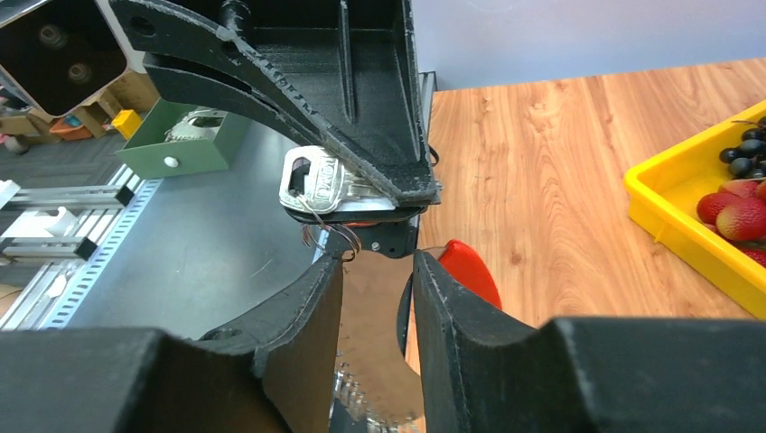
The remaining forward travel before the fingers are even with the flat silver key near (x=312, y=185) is 0.6 centimeters.
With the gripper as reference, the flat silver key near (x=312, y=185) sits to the left.
